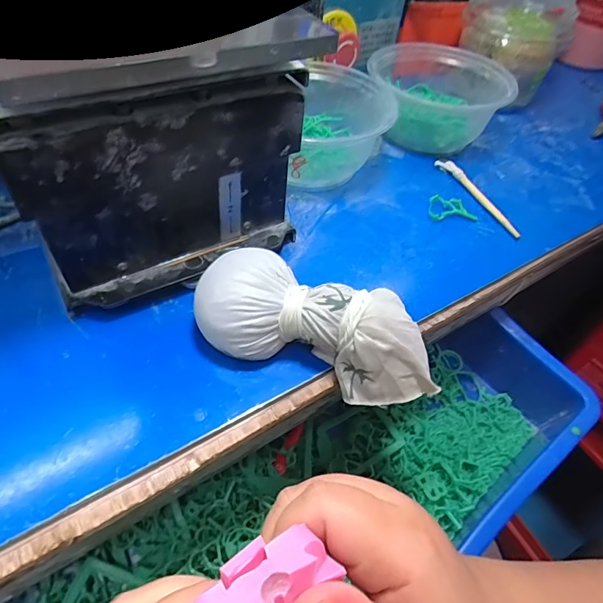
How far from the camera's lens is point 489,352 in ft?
1.30

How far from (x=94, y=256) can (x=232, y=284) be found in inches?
3.42

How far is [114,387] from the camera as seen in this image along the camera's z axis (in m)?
0.24

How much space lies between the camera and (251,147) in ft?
0.81

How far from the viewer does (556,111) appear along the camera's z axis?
0.48 m

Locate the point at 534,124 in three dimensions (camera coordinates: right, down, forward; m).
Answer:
(0.255, -0.194, 0.468)

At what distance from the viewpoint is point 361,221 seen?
34.2cm

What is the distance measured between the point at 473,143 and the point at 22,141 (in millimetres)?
397

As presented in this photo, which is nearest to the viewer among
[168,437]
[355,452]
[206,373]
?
[168,437]

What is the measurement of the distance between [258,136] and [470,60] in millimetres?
308

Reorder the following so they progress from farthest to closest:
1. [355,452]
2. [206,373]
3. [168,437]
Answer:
[355,452]
[206,373]
[168,437]

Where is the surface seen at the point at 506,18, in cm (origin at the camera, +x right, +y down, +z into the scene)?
(21.4, -29.6, 44.7)

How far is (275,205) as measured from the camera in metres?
0.30

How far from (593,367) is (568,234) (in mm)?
267

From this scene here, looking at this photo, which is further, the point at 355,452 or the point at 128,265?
the point at 355,452

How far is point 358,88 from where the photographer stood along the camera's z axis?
381mm

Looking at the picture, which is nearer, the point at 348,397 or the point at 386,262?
the point at 348,397

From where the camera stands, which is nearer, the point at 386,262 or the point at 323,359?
the point at 323,359

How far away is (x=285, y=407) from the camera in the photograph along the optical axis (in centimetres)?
24.3

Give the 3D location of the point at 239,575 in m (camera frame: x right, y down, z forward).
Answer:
(-0.019, 0.083, 0.130)

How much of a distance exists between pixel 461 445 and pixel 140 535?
10.53 inches

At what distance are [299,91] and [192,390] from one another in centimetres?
17.9

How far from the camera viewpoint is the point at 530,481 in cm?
30.2
